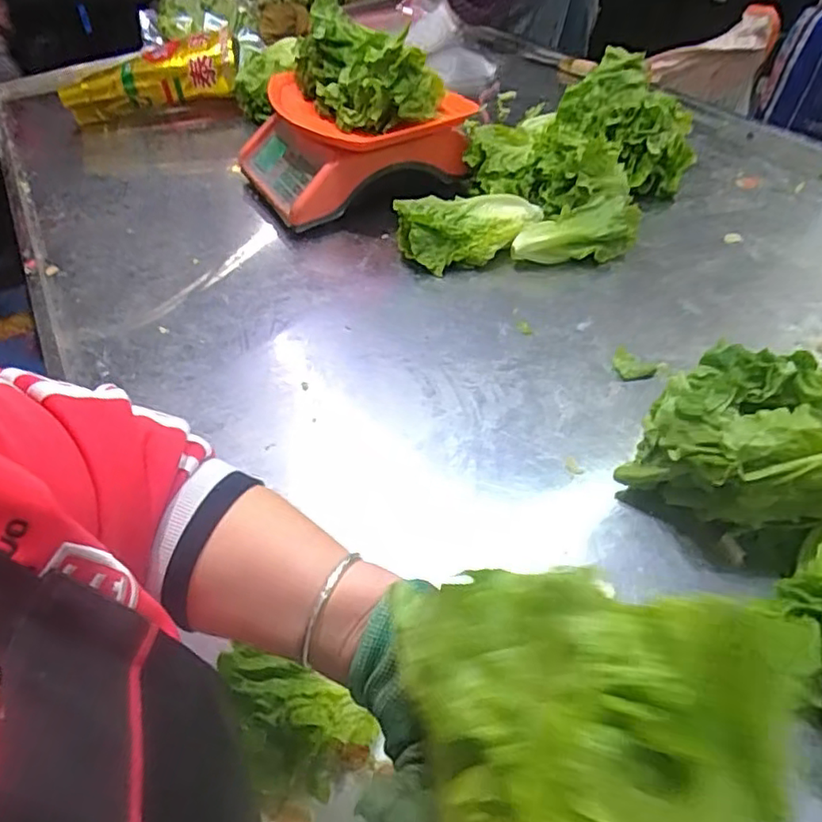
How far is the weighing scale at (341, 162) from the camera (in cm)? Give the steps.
Edge pixels: (237, 155), (463, 155)
True size ~ 33.4 cm
Size in the image = 463 - 237 = 226 px
Focal length ~ 640 px
Distance from the camera = focal length * true size / size in the image = 640 * 33.4 / 226 = 94.6 cm
